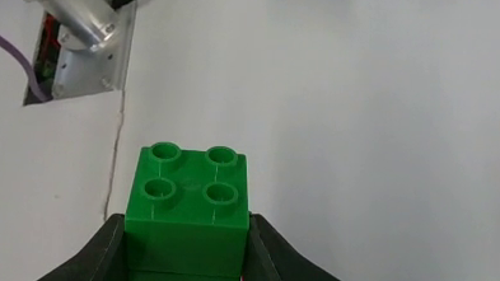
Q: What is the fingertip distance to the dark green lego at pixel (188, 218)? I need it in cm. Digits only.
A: 2.3
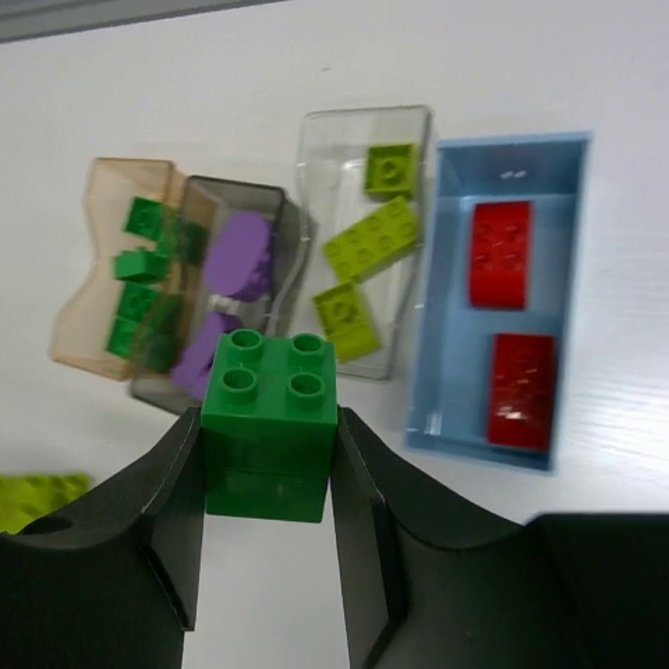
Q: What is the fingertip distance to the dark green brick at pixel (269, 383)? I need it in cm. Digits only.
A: 1.6
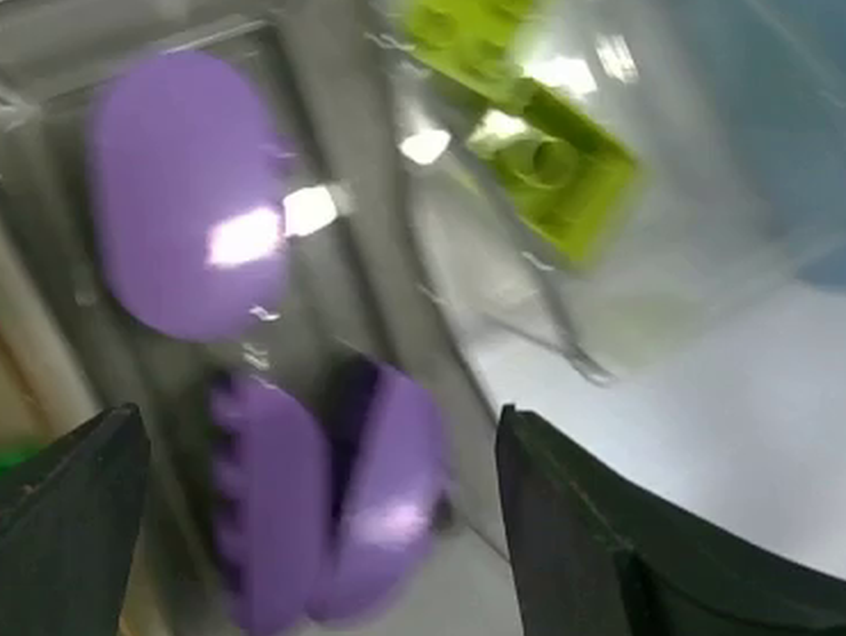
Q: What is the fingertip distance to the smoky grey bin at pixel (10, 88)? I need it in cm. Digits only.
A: 8.9
